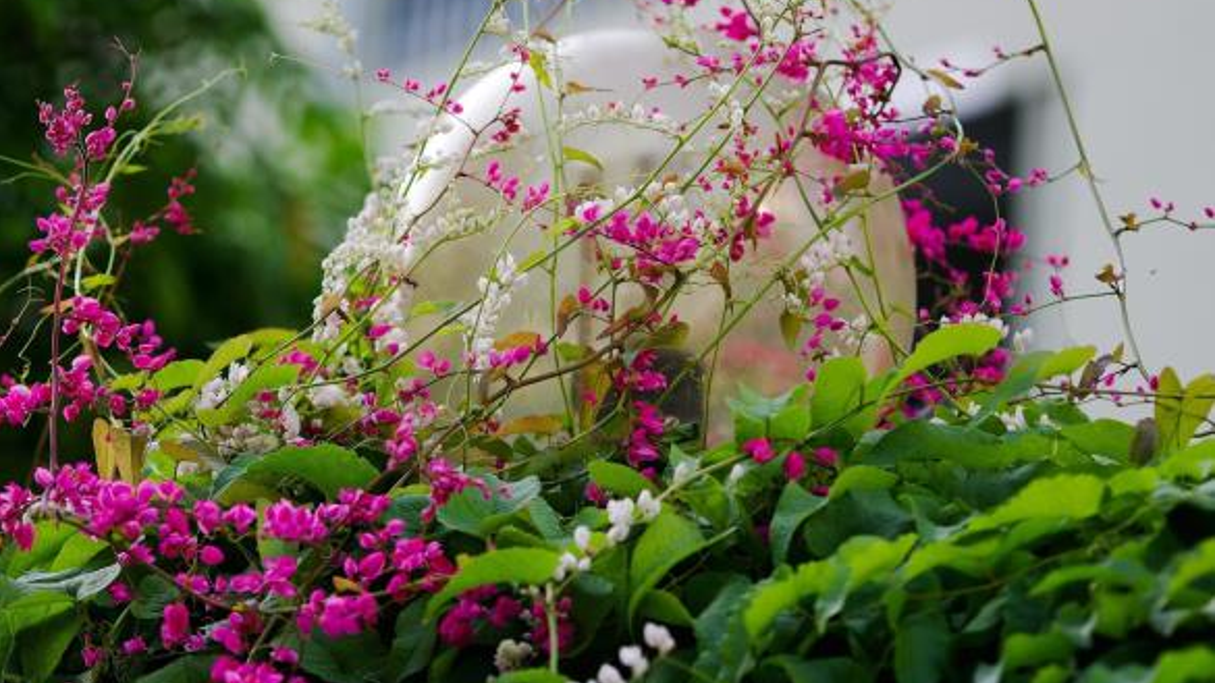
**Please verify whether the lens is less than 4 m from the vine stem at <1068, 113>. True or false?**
true

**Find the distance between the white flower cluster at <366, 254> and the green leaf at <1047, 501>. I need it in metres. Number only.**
0.59

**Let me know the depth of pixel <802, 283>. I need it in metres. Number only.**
1.97

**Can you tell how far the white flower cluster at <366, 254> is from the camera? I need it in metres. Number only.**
2.00

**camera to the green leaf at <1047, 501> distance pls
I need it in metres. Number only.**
1.58

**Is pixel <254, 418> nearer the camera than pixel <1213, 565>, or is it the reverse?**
pixel <1213, 565>

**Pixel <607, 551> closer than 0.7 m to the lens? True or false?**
false

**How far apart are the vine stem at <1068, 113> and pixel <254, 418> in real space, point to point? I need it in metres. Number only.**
0.57

